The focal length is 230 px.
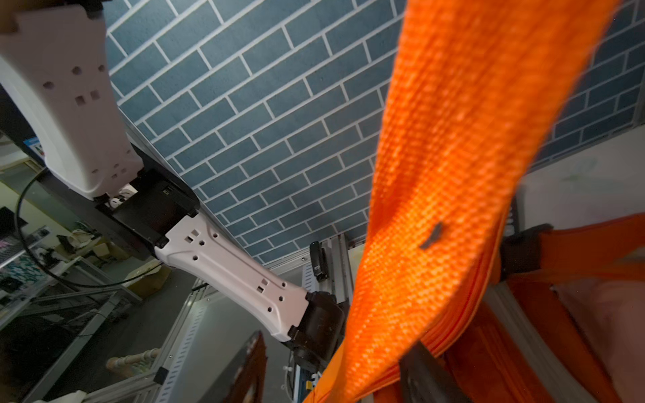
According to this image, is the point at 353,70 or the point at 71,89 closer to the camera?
the point at 71,89

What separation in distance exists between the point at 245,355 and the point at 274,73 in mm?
465

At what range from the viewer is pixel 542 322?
0.214m

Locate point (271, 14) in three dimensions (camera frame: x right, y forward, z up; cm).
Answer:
(-9.4, 39.0, 31.1)

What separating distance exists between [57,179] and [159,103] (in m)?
0.329

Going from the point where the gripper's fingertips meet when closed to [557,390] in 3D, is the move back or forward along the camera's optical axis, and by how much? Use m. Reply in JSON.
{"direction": "forward", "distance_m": 0.085}

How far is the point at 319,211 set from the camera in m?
0.599

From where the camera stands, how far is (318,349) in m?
0.288

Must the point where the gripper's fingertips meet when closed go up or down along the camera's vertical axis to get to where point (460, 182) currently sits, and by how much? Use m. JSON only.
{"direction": "up", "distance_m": 0.056}

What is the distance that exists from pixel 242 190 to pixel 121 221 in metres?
0.343

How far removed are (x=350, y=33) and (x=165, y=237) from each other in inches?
16.60

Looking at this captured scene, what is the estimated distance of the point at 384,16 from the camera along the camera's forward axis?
0.397m

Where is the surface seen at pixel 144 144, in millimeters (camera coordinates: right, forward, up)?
(-406, 507, 133)

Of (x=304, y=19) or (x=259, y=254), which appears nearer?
(x=304, y=19)

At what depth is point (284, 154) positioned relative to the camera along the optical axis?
518mm

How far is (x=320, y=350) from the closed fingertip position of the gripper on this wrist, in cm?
22.7

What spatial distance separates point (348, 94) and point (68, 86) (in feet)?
1.311

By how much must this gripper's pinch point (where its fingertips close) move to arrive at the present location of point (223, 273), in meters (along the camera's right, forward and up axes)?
(-0.119, 0.167, -0.020)

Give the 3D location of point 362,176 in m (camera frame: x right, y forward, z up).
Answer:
(0.090, 0.553, 0.072)

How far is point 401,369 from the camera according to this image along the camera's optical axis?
8.5 cm

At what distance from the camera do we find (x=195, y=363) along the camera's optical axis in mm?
544

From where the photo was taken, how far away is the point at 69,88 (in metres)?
0.159

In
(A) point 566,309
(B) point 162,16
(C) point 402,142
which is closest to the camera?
(C) point 402,142

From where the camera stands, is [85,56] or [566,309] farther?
[566,309]

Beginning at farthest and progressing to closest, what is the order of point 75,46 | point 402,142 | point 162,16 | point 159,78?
point 159,78, point 162,16, point 75,46, point 402,142

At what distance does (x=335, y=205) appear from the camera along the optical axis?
0.592 meters

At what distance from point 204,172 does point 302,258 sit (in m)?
0.327
